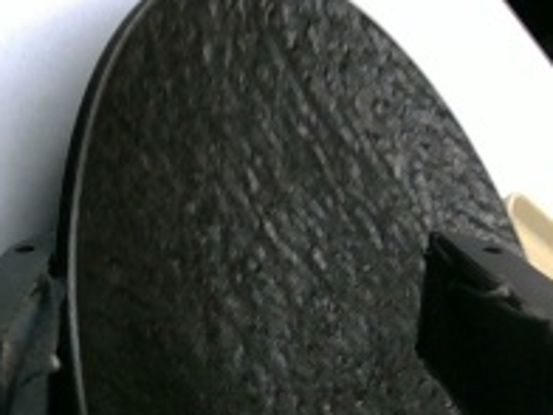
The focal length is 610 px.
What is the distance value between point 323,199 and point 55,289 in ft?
0.322

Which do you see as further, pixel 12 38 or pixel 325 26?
pixel 325 26

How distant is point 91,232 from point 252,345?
50 millimetres

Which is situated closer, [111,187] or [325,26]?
[111,187]

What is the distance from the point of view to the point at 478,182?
0.727 ft

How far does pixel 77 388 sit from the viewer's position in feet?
0.220

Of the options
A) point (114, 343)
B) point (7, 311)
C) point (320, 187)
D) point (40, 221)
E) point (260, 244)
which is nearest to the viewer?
point (7, 311)

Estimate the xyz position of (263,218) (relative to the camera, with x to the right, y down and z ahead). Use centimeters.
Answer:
(-0.3, 0.3, 14.1)

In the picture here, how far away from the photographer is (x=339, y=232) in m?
0.166

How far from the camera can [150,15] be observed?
0.113 meters

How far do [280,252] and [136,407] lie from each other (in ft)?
0.189

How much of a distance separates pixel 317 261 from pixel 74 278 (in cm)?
8.7

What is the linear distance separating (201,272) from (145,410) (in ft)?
0.103

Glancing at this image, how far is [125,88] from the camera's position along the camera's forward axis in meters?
0.106

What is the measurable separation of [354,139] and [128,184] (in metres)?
0.092

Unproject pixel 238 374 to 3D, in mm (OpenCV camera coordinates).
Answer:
(-8, 32, 117)

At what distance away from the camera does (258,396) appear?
0.393 feet

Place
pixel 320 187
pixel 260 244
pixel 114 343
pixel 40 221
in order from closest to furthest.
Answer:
pixel 114 343
pixel 40 221
pixel 260 244
pixel 320 187

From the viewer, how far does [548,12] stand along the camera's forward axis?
53.57 inches

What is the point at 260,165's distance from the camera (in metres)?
0.145

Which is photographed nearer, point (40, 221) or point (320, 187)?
point (40, 221)

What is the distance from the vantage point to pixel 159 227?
11.0 cm

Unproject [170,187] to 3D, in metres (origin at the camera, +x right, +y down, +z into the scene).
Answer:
(-0.020, -0.004, 0.116)
